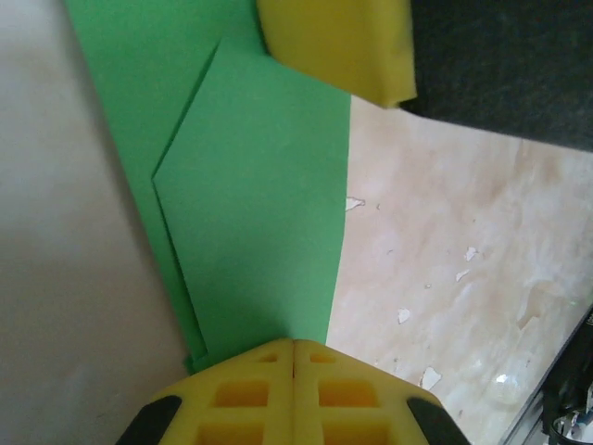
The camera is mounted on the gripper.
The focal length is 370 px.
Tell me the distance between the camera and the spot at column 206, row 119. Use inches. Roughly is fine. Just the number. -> 3
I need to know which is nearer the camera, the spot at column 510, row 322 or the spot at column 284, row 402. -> spot at column 284, row 402
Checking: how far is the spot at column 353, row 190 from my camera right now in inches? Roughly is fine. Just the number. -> 4
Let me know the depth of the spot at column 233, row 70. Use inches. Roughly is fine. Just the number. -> 3
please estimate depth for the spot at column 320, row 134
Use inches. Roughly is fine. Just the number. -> 4
